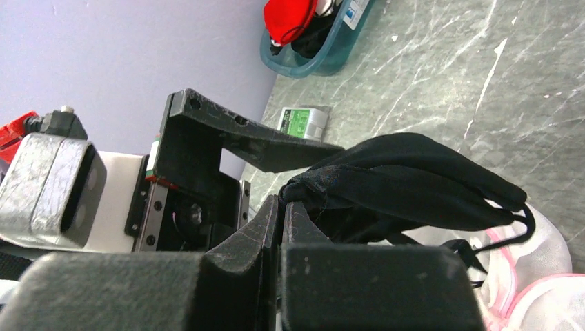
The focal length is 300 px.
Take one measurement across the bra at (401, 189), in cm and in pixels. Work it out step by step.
True size ≈ 6.1 cm
Endpoints: (396, 133), (406, 229)
Apparent size = √((406 − 396)² + (229 − 133)²) = 97 px
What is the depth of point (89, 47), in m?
0.555
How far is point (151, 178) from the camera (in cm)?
17.4
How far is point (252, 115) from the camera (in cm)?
79.2
